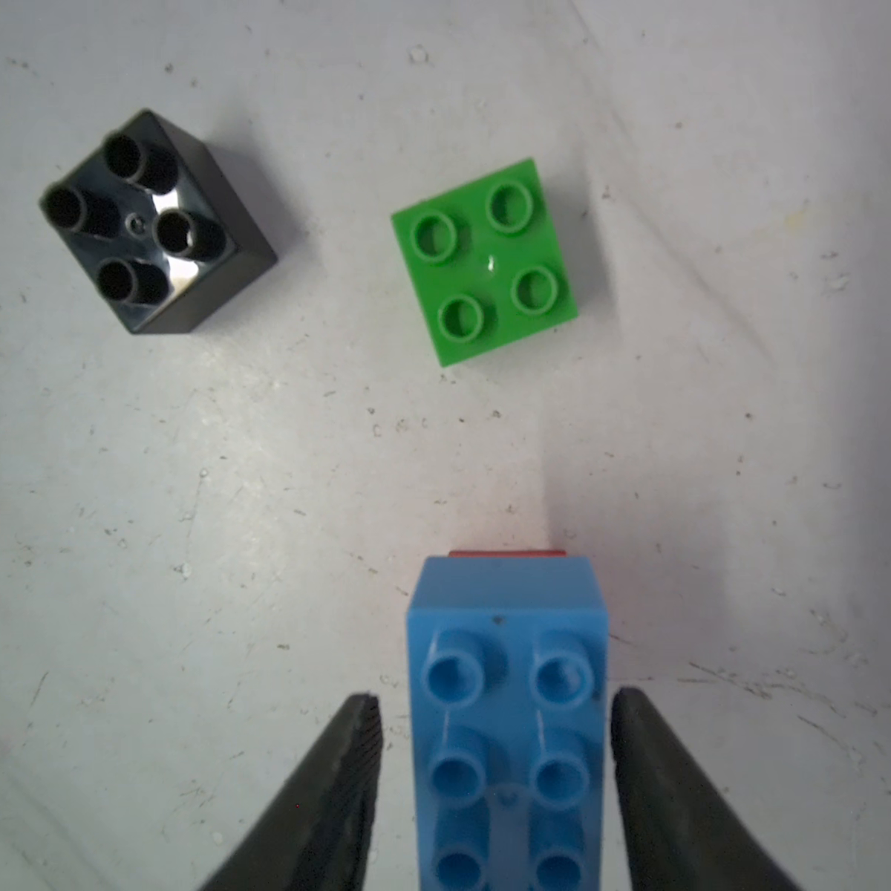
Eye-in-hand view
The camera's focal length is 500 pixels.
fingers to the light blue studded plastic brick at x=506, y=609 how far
0.027 m
